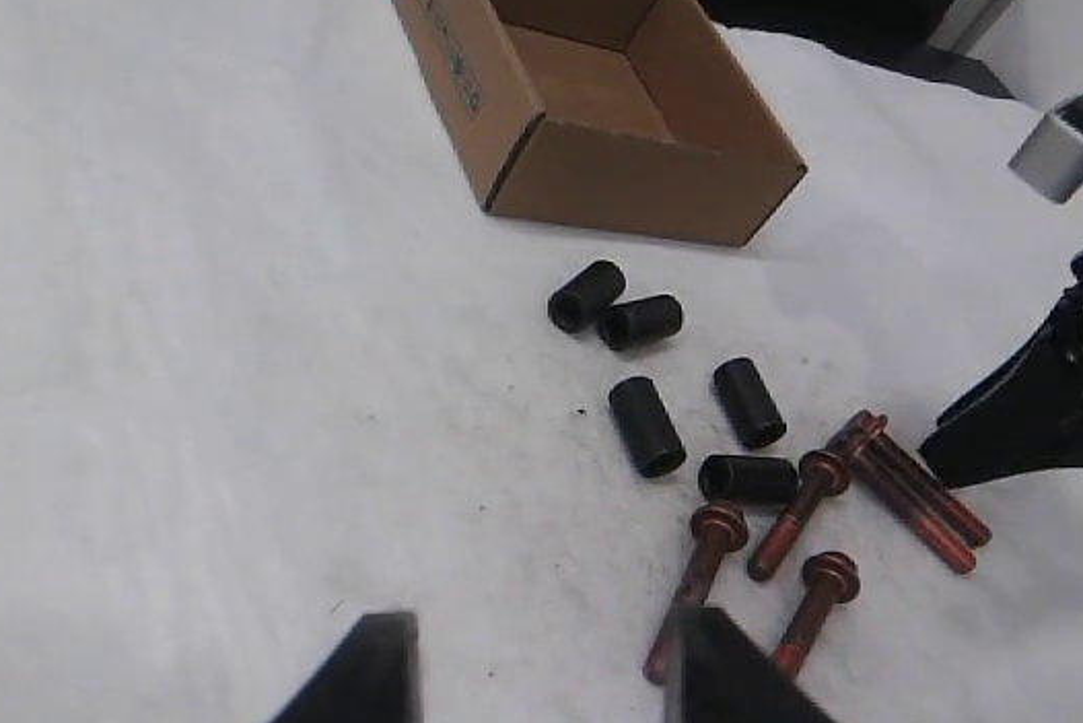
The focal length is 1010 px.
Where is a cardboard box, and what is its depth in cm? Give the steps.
Position in the image: (598, 108)
Edge pixels: (420, 67), (772, 113)
Size in pixels = sqrt((772 - 420)^2 + (113 - 67)^2) = 355 px
True size: about 16.1 cm
Distance = focal length * true size / size in pixels = 1010 * 16.1 / 355 = 45.8 cm
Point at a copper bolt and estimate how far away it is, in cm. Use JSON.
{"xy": [830, 573], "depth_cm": 34.9}
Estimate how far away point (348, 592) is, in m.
0.273
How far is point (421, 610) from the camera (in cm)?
28.0
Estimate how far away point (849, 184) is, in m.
0.591
